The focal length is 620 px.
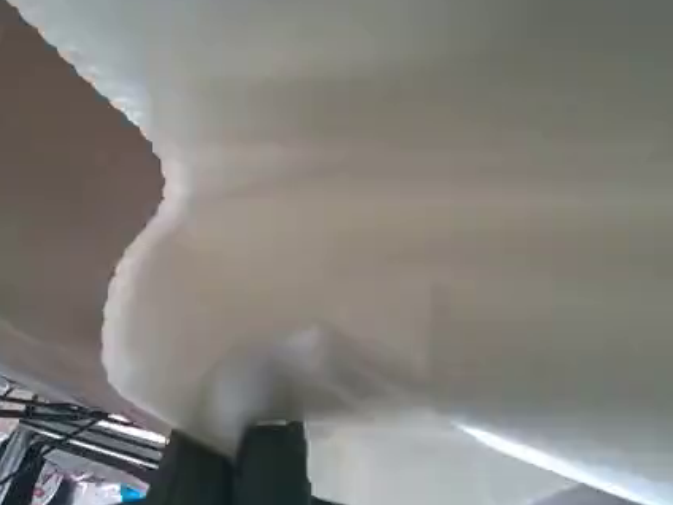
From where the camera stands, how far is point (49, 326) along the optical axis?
438 mm

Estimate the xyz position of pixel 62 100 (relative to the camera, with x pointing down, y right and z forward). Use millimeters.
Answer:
(-45, -82, 176)

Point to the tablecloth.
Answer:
(399, 254)

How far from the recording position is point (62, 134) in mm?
193

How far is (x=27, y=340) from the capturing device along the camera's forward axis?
51.3 centimetres

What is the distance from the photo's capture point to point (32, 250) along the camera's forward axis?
0.30 m

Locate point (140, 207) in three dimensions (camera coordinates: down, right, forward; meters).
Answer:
(-0.017, -0.073, 0.224)

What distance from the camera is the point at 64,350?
500mm

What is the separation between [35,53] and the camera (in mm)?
159

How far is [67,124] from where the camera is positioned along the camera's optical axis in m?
0.19

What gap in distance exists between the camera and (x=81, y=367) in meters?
0.55
